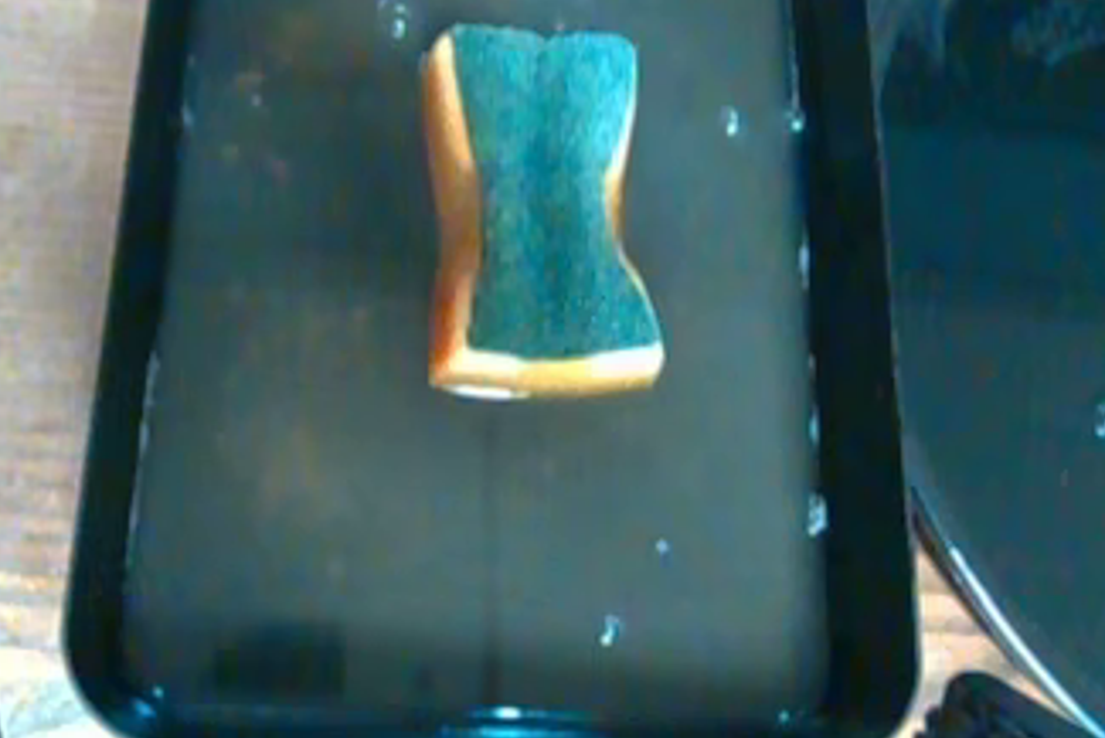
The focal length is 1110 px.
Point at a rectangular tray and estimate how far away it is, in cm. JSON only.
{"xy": [399, 569], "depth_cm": 27.1}
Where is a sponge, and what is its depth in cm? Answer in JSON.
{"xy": [542, 304], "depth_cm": 26.7}
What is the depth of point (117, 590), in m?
0.258
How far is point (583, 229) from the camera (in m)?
0.273
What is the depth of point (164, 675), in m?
0.256
